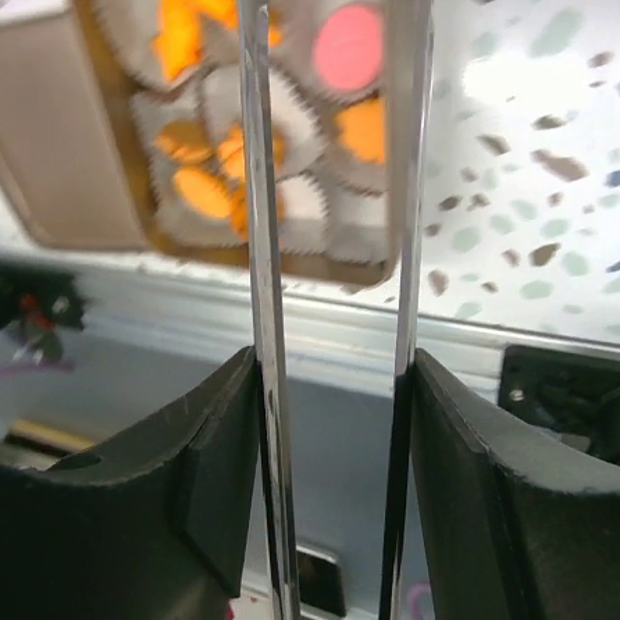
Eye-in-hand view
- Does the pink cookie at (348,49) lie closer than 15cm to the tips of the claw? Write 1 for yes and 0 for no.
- 0
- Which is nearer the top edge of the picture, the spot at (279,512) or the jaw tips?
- the jaw tips
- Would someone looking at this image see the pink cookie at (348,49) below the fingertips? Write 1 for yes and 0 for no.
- 0
